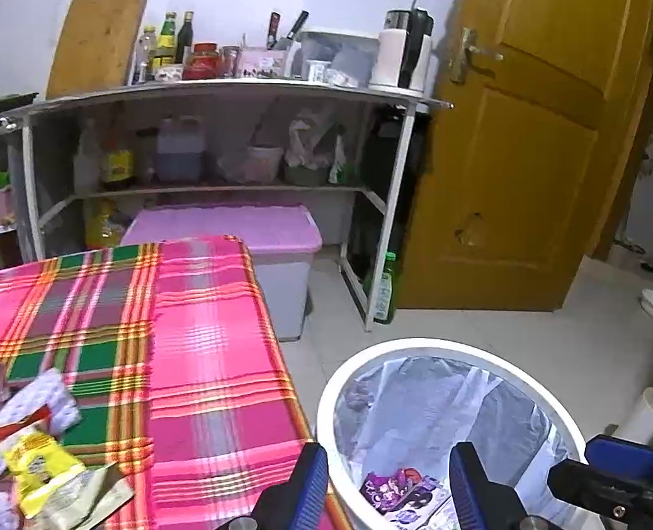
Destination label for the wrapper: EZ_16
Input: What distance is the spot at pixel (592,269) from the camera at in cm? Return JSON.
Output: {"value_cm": 213.6}
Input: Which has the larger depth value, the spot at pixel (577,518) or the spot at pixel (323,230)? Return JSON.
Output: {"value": "spot at pixel (323,230)"}
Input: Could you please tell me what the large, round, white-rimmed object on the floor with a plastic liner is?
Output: A trash bin
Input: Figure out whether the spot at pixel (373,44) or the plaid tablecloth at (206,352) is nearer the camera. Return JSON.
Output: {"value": "plaid tablecloth at (206,352)"}
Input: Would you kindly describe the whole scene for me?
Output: A table with a bright plaid cloth stands at the left, with some crumpled wrappers on it, and a lined bin holding a few wrappers is in front. Behind them, a metal shelf unit holds bottles, jars and containers, with a large lidded box underneath. A brown wooden door stands to the right, on a pale tiled floor.
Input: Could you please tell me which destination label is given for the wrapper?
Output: The destination label for the wrapper is EZ_16.
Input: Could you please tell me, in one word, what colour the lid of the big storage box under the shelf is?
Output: Purple
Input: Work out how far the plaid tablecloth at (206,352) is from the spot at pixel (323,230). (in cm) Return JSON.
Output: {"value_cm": 124.1}
